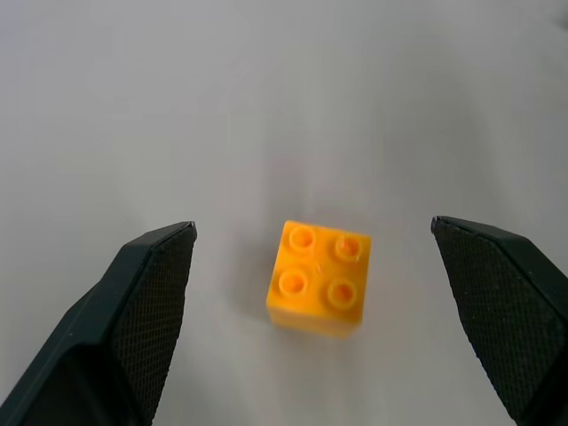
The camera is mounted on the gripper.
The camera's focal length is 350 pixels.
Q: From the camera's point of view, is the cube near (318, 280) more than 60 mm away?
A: Yes.
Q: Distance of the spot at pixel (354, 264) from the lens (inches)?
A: 5.0 in.
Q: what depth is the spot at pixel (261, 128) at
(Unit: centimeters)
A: 20.2 cm.
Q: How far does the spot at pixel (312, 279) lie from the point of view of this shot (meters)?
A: 0.124 m.
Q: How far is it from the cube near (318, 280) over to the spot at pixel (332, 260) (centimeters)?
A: 0.9 cm.
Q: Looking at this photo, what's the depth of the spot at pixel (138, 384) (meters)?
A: 0.063 m.
